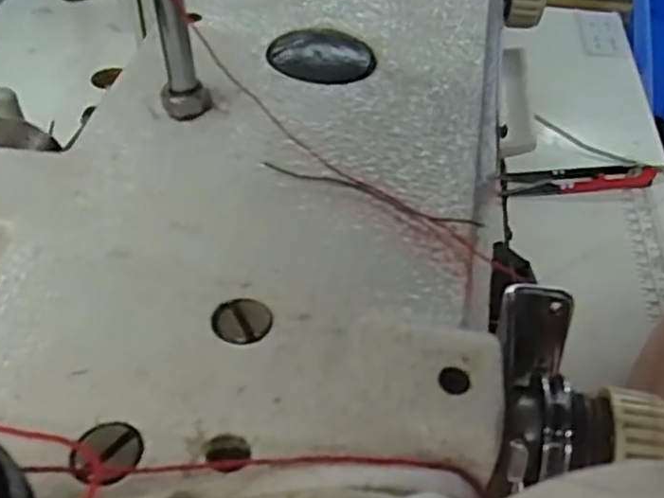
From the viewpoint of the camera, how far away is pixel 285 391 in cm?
8.5

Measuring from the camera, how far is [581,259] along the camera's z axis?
1.375 feet

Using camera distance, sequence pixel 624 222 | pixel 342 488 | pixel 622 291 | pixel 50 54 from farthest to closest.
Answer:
pixel 50 54, pixel 624 222, pixel 622 291, pixel 342 488

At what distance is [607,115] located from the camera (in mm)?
658

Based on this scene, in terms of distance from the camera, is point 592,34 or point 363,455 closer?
point 363,455

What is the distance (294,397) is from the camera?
0.09 m

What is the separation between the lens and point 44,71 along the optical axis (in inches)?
22.25

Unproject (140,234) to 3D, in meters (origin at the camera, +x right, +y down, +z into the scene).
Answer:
(-0.027, -0.002, 0.104)

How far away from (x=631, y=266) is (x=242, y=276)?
369 millimetres

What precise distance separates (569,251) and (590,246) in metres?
0.01

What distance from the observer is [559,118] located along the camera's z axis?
0.65 meters

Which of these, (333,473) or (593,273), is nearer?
(333,473)

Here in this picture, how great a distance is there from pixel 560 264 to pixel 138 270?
14.12 inches

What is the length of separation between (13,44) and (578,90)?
473 millimetres

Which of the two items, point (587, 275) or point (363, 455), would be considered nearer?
point (363, 455)

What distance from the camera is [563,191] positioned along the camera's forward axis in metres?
0.46

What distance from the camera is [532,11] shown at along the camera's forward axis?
0.38m

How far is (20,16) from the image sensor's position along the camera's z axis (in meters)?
0.63

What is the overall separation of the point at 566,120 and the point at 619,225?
24.1 cm

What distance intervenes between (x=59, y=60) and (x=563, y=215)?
40.4 centimetres

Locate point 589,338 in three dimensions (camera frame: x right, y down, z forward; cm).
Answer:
(13.9, 4.8, 38.1)

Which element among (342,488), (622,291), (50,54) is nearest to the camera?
(342,488)

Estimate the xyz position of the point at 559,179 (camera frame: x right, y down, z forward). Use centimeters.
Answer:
(14.9, -4.6, 46.4)
